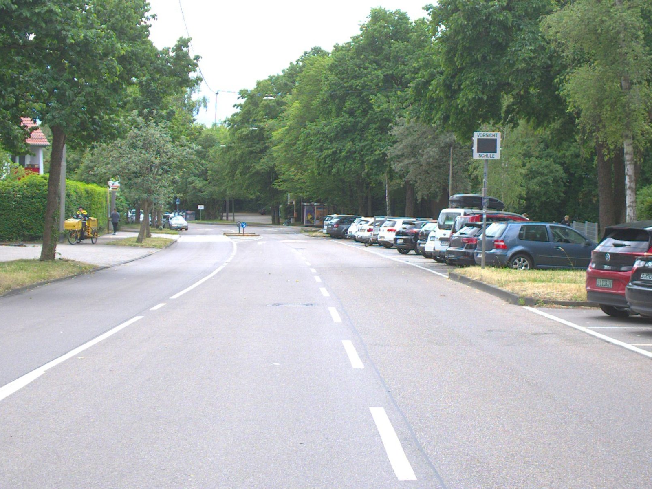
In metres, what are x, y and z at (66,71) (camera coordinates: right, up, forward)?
(-6.39, 4.23, 34.35)

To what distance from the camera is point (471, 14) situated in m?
37.4

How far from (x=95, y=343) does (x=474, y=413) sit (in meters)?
7.07

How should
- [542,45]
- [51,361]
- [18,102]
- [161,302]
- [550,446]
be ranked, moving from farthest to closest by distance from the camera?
[542,45], [18,102], [161,302], [51,361], [550,446]

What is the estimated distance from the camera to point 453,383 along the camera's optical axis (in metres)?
12.9

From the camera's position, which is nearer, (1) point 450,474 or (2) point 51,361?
(1) point 450,474

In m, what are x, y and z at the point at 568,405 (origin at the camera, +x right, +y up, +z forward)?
(2.01, -1.33, 11.62)

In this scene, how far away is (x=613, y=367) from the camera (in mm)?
14374

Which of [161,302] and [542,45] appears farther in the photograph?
[542,45]

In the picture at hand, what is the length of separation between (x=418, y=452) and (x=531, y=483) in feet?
4.09

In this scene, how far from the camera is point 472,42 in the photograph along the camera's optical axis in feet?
131

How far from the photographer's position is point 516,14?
123ft

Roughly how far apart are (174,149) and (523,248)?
33.3 m

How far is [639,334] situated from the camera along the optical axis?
18406 millimetres

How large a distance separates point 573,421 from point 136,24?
25.3 metres

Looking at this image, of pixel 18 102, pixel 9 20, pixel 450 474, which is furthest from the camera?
pixel 18 102

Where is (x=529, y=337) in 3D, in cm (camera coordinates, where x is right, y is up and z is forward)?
(261, -119, 1793)

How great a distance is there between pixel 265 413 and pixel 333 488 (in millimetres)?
3055

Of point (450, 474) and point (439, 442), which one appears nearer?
point (450, 474)

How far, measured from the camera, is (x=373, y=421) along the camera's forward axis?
10.4m

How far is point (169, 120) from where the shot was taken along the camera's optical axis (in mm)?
71345

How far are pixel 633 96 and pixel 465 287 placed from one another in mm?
5390

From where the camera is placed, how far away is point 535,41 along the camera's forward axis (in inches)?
1466
